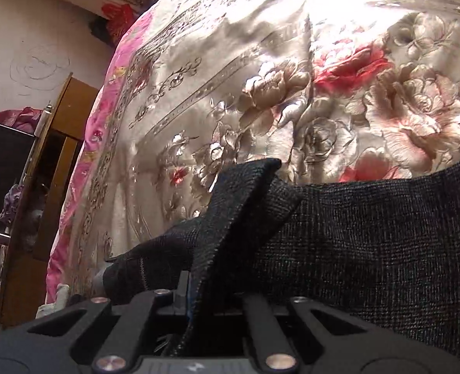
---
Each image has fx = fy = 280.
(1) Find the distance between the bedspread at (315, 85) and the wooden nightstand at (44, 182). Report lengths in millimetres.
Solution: It's about 1467 mm.
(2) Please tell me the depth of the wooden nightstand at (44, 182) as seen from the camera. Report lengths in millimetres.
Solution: It's about 1303 mm away.
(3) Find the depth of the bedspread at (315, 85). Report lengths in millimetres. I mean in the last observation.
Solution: The bedspread at (315, 85) sits about 307 mm away.
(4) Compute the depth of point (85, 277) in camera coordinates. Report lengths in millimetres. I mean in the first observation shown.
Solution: Somewhere near 600 mm.
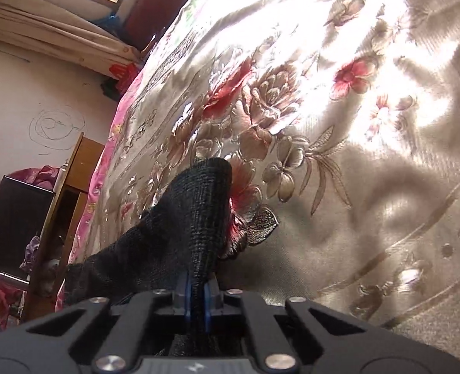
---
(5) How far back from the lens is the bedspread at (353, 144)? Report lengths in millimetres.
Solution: Approximately 164 mm.
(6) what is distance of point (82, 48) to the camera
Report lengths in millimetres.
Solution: 2070 mm or so.
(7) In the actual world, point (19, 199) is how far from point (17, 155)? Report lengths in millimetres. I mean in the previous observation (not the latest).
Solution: It comes to 448 mm.
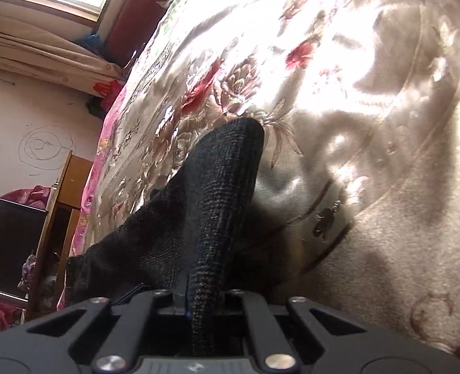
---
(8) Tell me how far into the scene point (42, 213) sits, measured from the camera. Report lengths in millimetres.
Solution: Roughly 1697 mm.
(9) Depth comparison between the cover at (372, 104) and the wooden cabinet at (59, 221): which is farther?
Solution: Looks like the wooden cabinet.
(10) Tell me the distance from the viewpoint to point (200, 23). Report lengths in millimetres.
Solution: 516 mm.
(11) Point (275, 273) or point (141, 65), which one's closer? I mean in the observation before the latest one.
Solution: Point (275, 273) is nearer.
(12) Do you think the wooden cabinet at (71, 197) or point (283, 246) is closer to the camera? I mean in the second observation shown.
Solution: Point (283, 246) is closer.
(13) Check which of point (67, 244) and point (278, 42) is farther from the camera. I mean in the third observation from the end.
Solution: Point (67, 244).
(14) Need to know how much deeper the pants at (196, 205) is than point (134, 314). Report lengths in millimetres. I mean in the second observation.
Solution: About 86 mm.
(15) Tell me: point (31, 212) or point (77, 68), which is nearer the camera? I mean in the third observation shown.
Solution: point (31, 212)
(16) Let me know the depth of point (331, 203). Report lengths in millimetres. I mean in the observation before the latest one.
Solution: 162 mm or so.
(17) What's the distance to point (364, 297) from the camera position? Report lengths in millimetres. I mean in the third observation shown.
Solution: Depth: 115 mm.
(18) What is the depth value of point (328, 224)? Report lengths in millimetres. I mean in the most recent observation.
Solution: Roughly 148 mm from the viewpoint.
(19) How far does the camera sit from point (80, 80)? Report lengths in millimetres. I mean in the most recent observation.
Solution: 2233 mm.
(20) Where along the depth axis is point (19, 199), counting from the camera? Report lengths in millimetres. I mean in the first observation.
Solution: Somewhere near 1150 mm.
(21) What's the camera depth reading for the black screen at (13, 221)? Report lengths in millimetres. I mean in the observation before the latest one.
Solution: Depth: 1488 mm.
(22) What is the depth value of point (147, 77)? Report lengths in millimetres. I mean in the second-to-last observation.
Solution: It's 1036 mm away.
